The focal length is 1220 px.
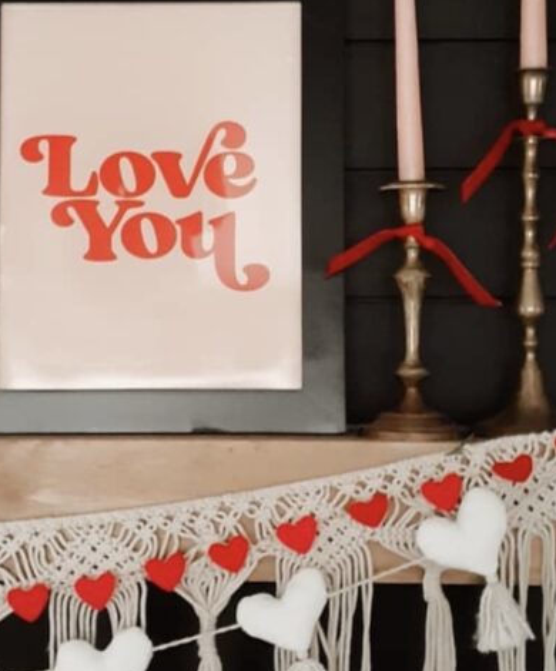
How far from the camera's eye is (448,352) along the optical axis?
4.39ft

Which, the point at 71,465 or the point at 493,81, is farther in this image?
the point at 493,81

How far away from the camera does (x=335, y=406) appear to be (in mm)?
1199

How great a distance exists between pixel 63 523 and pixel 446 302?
48 centimetres

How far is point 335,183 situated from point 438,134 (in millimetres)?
174

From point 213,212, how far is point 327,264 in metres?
0.12

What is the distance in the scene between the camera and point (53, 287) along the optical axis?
1.20m

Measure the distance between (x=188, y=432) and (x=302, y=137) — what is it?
0.31 m

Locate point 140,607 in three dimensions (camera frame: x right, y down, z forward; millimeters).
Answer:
(-129, 254, 1154)

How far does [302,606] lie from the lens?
1.12m

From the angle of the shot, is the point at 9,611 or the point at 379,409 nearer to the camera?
the point at 9,611

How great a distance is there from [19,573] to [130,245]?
33 centimetres

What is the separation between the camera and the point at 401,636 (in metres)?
1.35

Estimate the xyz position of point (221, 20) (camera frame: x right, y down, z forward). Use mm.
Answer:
(-57, -317, 1216)

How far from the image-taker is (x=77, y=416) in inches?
46.5

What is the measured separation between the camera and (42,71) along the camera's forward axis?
3.96ft

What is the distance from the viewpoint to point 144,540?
1.12 m

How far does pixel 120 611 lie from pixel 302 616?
0.17 meters

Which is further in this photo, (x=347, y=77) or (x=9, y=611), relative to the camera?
(x=347, y=77)

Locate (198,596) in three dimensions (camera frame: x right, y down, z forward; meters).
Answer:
(-0.07, 0.24, 1.14)

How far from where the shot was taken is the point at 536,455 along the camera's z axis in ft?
3.77
